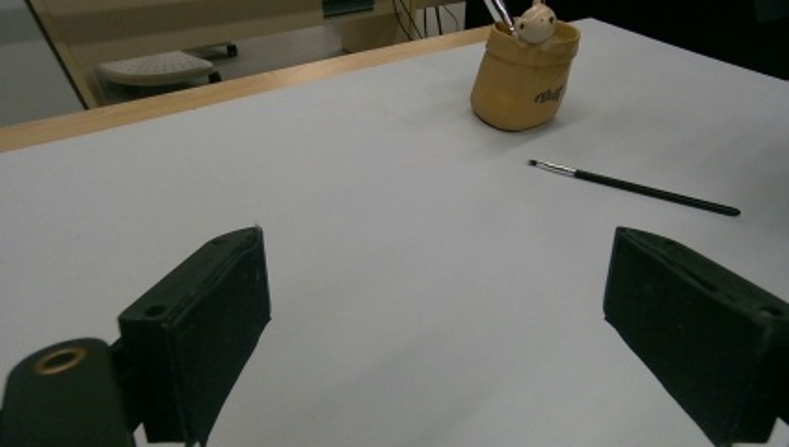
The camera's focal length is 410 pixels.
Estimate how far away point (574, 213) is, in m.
0.287
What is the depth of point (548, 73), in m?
0.334
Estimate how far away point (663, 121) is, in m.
0.390
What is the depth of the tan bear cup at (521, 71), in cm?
36.4
